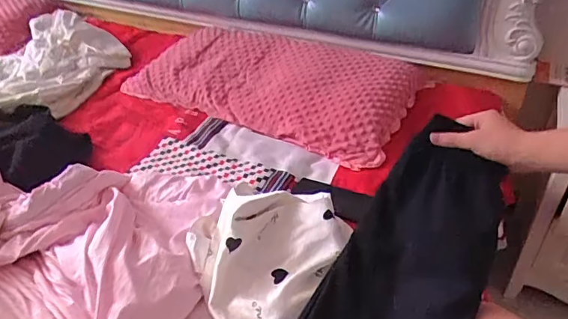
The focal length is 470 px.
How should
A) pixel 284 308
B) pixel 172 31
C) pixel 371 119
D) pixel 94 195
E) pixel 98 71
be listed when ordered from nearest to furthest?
pixel 284 308 < pixel 94 195 < pixel 371 119 < pixel 98 71 < pixel 172 31

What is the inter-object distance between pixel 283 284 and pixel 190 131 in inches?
19.96

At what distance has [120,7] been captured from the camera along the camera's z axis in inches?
64.37

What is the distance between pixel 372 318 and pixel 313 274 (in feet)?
0.372

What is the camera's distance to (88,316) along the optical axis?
0.642 meters

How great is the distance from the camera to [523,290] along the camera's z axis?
3.877 feet

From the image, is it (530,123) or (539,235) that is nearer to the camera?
(539,235)

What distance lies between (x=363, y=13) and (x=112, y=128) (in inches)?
27.59

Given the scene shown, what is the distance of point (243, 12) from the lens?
1.503 metres

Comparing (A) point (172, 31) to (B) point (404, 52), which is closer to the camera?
(B) point (404, 52)

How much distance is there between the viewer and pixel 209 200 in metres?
0.831

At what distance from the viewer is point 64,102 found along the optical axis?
1161mm

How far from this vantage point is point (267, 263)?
29.03 inches

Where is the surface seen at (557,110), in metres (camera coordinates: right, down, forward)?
(0.686, -0.123, 1.191)

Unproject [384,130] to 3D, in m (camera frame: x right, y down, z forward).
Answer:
(0.213, -0.061, 1.004)

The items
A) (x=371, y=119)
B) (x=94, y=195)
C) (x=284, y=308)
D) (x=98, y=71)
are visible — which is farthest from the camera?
(x=98, y=71)

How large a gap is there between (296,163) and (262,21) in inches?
25.03

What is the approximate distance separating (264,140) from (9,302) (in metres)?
0.569

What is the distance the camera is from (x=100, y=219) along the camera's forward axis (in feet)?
2.634

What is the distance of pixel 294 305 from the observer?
2.239ft

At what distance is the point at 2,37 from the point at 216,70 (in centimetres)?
75.9

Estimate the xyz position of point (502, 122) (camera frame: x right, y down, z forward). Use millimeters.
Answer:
(282, -48, 613)

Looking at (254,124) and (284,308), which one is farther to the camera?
(254,124)
